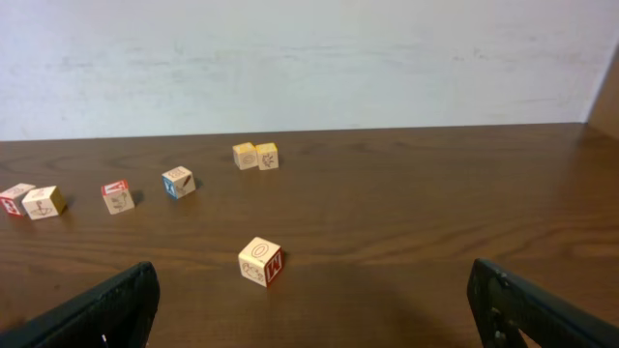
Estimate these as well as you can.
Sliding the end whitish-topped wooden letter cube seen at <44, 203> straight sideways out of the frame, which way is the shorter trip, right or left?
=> left
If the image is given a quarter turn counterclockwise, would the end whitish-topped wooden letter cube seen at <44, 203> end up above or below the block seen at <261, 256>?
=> below
